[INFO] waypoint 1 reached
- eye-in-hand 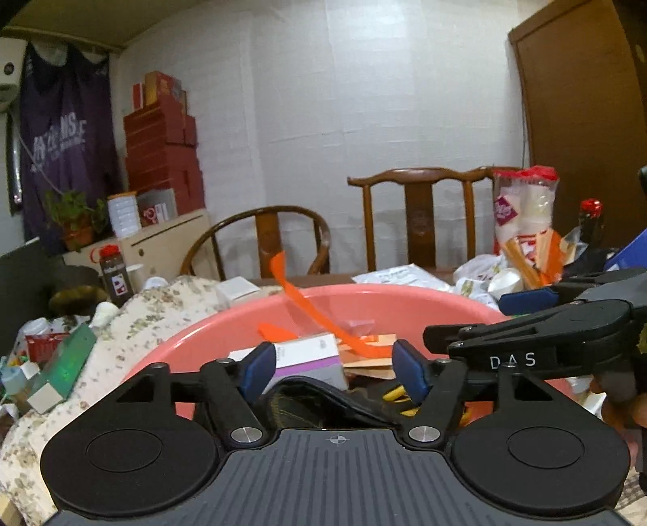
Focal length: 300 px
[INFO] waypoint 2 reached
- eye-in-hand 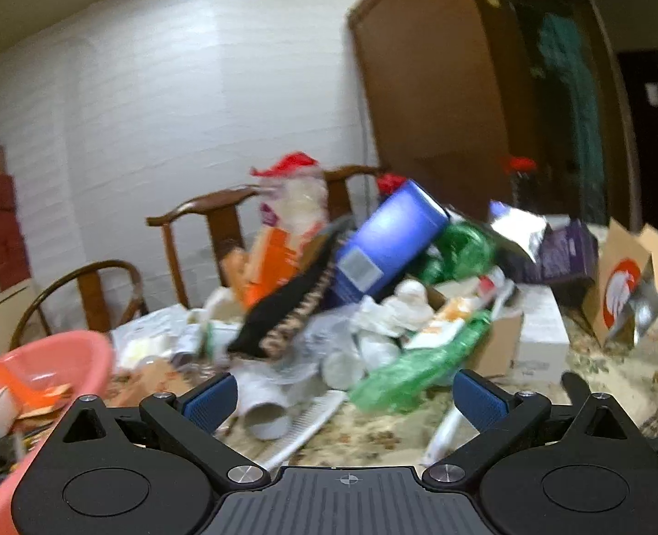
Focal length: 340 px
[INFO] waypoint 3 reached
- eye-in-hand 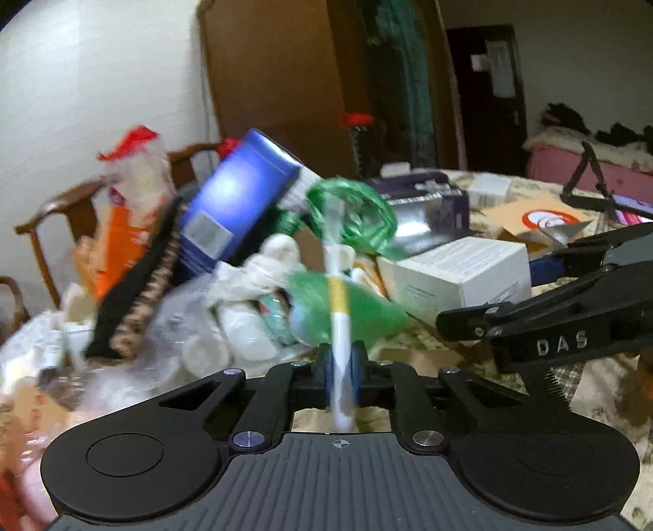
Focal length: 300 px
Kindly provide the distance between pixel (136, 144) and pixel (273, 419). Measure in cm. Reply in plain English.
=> Best guess: 48.3 cm.
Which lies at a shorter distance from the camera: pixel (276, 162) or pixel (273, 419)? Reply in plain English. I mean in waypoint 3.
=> Should be pixel (273, 419).
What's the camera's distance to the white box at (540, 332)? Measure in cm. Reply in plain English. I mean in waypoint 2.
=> I'd estimate 23.3 cm.
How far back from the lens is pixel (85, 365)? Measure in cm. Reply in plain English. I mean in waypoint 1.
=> Maybe 30.7 cm.
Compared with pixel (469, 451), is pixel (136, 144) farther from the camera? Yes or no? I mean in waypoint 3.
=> yes
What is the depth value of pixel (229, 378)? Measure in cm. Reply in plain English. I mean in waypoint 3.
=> Estimated at 8.7 cm.
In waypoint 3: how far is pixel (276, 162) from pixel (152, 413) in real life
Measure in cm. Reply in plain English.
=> 24.2 cm
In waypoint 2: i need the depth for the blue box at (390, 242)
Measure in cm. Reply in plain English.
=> Maybe 34.4 cm.
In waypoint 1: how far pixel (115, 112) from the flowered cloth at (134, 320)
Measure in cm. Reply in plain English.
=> Best guess: 160.7 cm.
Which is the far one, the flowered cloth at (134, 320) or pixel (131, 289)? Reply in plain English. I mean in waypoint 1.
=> It's pixel (131, 289).
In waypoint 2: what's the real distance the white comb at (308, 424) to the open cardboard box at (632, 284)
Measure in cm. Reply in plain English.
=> Around 29.5 cm.
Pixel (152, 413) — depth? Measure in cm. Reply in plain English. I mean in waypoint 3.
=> 6.2 cm, roughly.
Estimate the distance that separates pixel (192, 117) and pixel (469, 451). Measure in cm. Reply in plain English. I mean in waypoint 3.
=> 156.8 cm or so.
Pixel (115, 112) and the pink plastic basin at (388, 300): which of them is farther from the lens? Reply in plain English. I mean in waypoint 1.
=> Pixel (115, 112).
